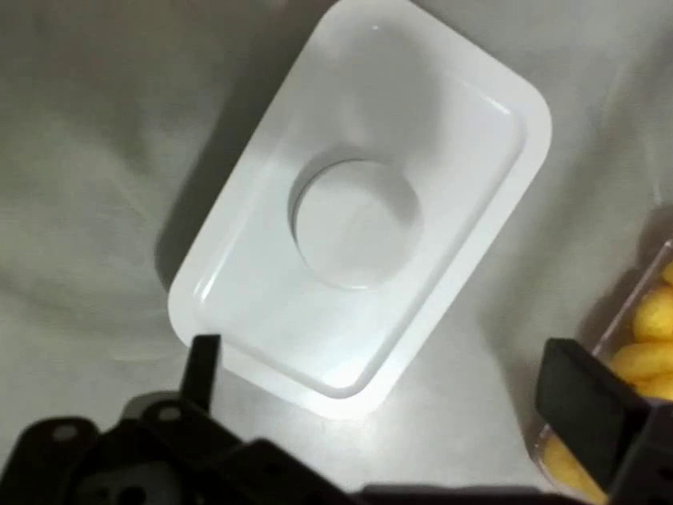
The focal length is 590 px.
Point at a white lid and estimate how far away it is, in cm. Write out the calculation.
Position in the image: (394, 154)
Opposite edges: (253, 381), (464, 39)
Size in pixels = sqrt((464 - 253)^2 + (381 - 39)^2) = 402 px
Physical size: about 18.4 cm
Distance = focal length * physical size / size in pixels = 590 * 18.4 / 402 = 27.0 cm
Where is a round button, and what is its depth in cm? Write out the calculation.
Position in the image: (358, 210)
Opposite edges: (357, 160), (357, 288)
Size in pixels = 288 - 160 = 128 px
Physical size: about 6.0 cm
Distance = focal length * physical size / size in pixels = 590 * 6.0 / 128 = 27.7 cm
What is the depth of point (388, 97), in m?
0.262
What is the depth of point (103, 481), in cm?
10.8
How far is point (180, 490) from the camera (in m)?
0.111
